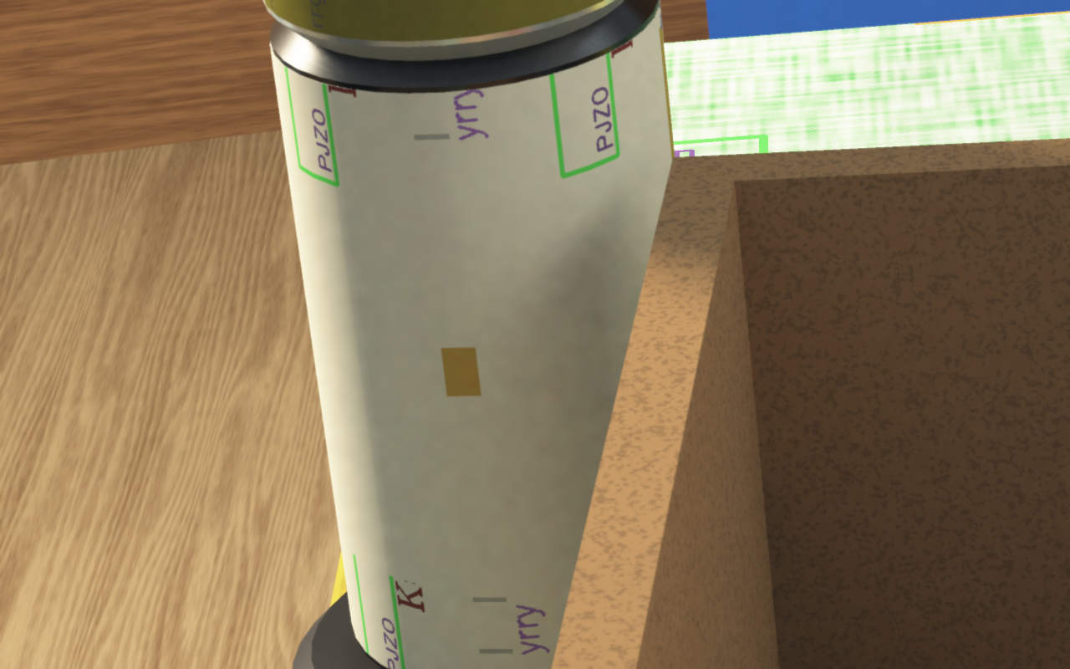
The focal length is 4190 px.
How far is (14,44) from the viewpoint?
124.47 inches

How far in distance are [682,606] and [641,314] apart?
0.204ft

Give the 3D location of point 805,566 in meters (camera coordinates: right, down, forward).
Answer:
(0.045, 0.039, 0.705)

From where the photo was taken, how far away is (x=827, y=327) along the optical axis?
68.5cm

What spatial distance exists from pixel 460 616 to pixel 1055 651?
102 mm

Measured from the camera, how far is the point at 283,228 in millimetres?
3033

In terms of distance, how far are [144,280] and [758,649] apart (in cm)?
231.6

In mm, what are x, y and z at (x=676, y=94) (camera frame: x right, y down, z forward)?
(39, -67, 1165)

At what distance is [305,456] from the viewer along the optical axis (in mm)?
2695

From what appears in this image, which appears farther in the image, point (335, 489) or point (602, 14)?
point (335, 489)

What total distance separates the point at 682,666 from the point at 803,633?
0.424 feet

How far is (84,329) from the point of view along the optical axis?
2911 mm

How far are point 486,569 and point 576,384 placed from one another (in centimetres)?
3.7

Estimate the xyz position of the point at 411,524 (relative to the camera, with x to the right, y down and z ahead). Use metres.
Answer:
(-0.021, 0.033, 0.716)

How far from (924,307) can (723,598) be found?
0.237ft

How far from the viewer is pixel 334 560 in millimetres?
2561

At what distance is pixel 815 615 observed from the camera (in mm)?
709

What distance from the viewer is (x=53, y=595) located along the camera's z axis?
2559 mm

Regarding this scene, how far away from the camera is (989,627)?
70.5cm
